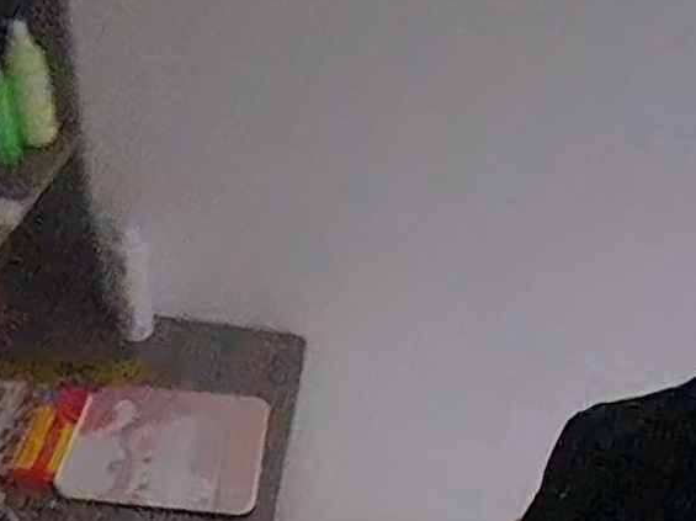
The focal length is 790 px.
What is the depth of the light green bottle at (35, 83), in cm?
78.5
